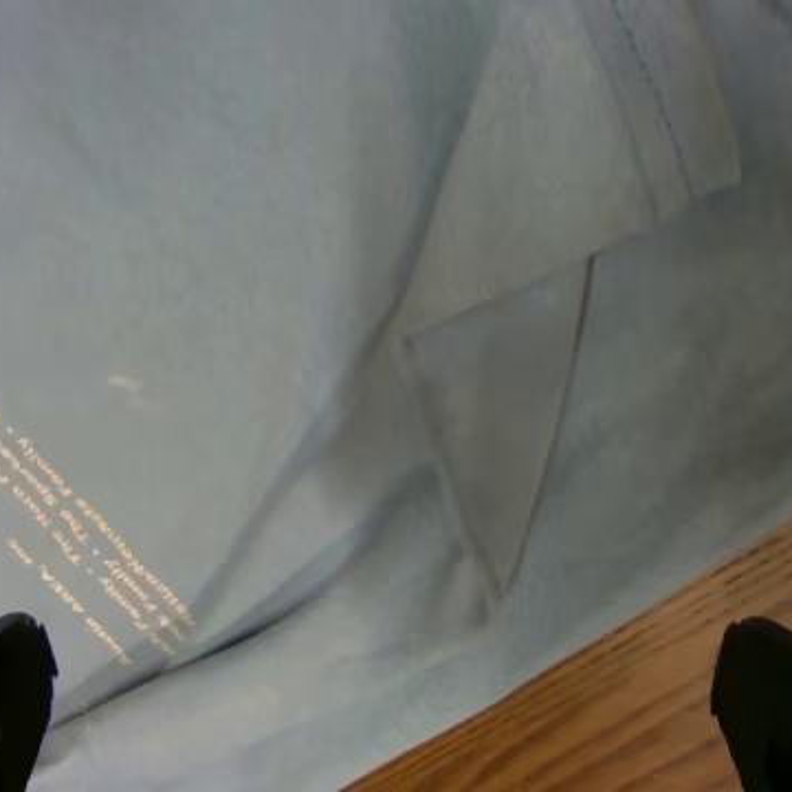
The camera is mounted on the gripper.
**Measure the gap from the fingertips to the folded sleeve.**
Around 0.077 metres

